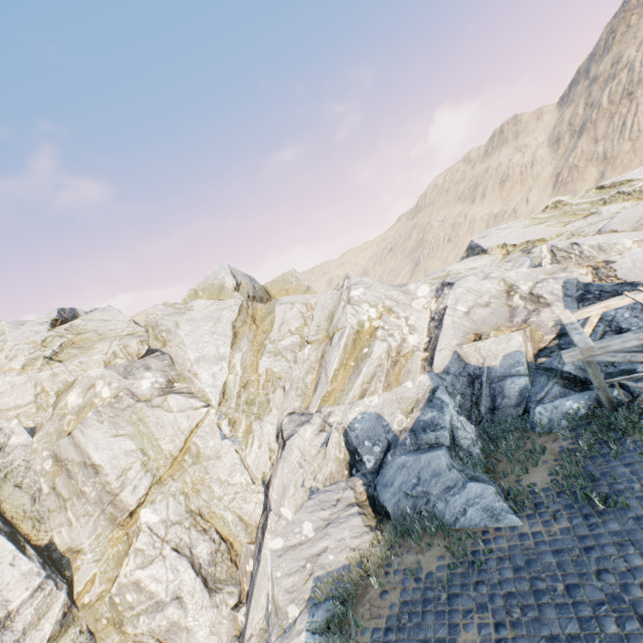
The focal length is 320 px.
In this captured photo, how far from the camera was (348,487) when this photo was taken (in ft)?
34.3

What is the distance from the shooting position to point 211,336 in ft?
63.3

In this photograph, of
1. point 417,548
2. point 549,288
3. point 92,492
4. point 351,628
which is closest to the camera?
point 351,628

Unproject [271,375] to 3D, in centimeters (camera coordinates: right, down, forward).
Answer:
(-280, 303, 1809)

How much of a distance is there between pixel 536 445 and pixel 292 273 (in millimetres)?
21350

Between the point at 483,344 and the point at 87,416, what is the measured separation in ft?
63.6

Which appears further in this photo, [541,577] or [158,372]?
[158,372]

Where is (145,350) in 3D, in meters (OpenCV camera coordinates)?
(-11.59, 1.88, 21.12)

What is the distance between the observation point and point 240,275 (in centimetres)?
2377

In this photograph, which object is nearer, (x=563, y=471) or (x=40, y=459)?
(x=563, y=471)

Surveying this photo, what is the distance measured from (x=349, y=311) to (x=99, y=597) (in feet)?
56.3

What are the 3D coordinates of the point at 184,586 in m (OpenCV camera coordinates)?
(-5.79, 11.17, 13.57)

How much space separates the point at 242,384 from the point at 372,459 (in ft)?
30.1

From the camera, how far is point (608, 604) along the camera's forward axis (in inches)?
192

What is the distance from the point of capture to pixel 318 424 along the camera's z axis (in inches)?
533

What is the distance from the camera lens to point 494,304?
1428 cm

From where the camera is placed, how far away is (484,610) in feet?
18.4

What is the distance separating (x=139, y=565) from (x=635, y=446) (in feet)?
59.5

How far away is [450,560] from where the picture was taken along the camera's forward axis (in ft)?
22.5

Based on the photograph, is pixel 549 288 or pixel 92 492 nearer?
pixel 549 288

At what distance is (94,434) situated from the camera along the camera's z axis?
1620 centimetres

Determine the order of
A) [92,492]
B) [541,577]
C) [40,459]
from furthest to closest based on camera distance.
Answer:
[40,459], [92,492], [541,577]

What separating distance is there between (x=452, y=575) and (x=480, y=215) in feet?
282
